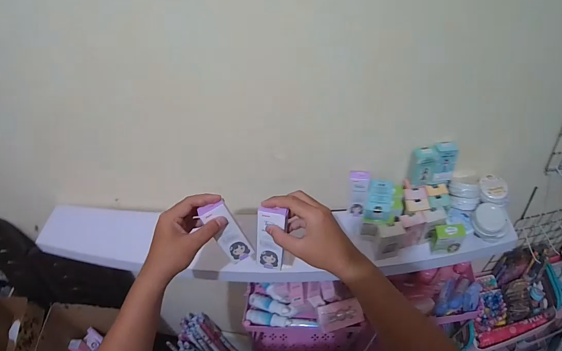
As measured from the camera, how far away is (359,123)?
0.618 metres

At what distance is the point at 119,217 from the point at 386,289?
2.155ft

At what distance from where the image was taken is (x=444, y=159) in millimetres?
577

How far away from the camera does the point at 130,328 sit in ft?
1.163

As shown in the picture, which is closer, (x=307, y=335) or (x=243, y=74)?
(x=243, y=74)

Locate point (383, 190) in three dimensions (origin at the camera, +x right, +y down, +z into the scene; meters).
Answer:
(0.203, 0.036, 0.612)

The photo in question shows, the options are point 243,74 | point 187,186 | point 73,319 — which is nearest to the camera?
point 243,74

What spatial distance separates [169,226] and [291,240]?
168 millimetres

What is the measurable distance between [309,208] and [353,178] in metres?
0.221

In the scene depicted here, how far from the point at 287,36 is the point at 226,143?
0.250 metres

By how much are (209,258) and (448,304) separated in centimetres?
60.8

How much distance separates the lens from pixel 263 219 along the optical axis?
0.462m

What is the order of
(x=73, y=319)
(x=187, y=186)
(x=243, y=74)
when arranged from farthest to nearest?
(x=73, y=319) > (x=187, y=186) > (x=243, y=74)

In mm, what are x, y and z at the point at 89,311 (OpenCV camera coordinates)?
(-681, 541, 941)

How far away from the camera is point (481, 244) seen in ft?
1.886

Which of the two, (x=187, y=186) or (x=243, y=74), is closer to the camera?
(x=243, y=74)

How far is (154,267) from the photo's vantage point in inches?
15.72

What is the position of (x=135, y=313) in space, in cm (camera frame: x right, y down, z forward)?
(-18.7, 19.4, 36.4)

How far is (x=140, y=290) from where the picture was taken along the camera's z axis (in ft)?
1.256

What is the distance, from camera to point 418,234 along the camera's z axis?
0.589 meters

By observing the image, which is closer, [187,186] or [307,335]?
[187,186]

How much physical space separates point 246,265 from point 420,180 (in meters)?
0.388

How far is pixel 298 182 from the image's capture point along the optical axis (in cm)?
67.7
